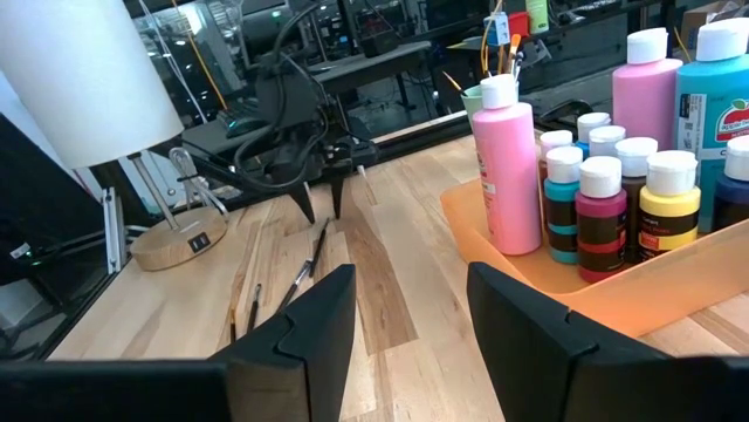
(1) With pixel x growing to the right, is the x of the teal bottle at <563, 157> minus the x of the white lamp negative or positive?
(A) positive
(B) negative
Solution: (A) positive
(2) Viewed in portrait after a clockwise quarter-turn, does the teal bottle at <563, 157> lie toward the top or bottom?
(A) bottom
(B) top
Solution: (A) bottom
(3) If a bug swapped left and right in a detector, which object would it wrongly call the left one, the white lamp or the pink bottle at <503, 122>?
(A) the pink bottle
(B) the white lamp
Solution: (A) the pink bottle
